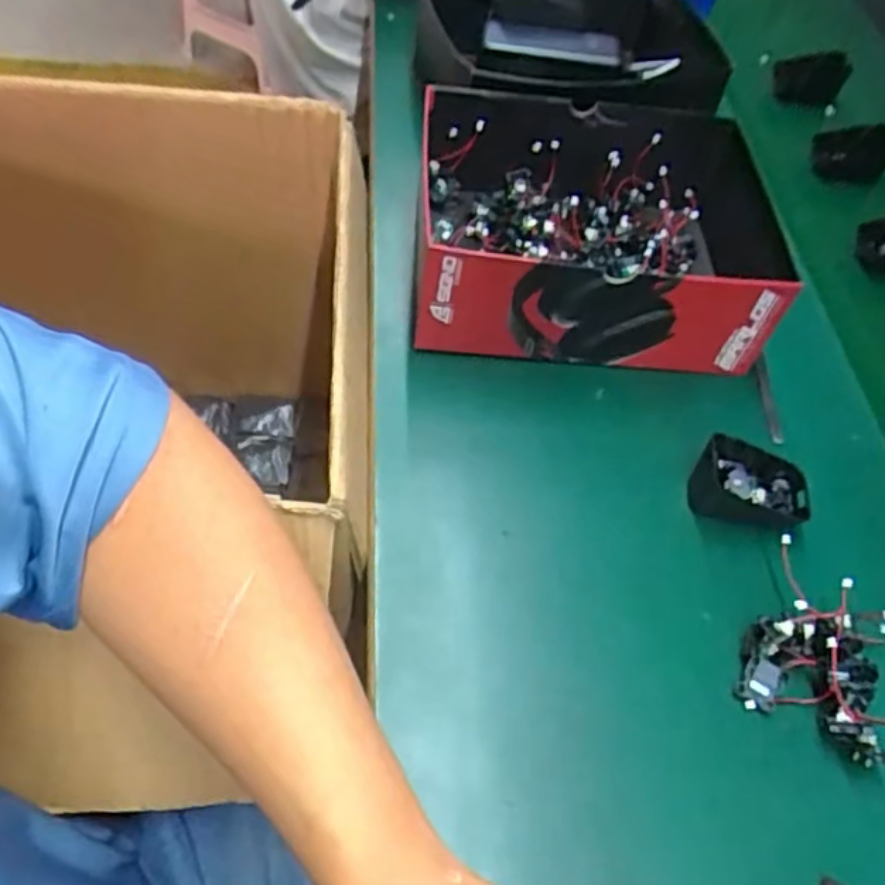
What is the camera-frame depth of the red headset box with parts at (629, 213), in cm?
57.5
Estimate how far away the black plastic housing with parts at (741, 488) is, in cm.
48.3
